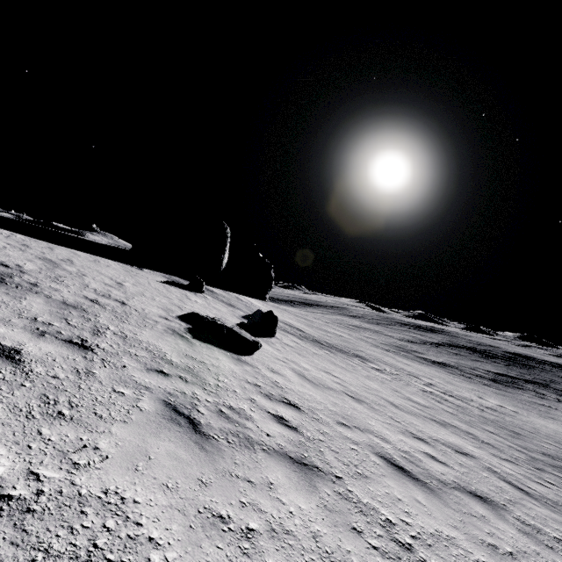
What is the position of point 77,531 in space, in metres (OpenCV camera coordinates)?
(-1.41, 1.74, 1.95)

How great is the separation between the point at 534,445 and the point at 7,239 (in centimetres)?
2361

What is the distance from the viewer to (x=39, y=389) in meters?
3.20

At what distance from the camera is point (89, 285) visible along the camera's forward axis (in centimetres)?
887

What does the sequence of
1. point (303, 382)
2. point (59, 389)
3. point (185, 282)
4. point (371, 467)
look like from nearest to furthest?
point (59, 389)
point (371, 467)
point (303, 382)
point (185, 282)

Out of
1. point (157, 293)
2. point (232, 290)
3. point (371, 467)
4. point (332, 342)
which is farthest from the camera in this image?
point (232, 290)

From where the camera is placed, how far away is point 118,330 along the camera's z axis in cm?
607

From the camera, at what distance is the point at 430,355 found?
117ft

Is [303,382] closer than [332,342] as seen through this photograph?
Yes

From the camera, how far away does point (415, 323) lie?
67.6m

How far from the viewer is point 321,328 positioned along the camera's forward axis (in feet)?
101

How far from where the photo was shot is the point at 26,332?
4.35 metres

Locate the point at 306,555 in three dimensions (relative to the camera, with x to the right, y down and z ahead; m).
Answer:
(0.23, 2.47, 2.53)

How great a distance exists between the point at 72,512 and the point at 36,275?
25.5 feet

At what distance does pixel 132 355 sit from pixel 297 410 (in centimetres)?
347

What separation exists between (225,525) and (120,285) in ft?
34.0

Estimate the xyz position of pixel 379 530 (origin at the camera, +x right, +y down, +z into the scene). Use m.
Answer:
(1.16, 2.94, 3.31)

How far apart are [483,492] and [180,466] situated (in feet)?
21.0

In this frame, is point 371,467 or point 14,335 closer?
point 14,335

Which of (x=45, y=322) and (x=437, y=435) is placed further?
(x=437, y=435)

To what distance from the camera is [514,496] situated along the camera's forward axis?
20.4ft

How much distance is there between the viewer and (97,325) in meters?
5.84

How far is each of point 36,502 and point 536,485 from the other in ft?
37.0
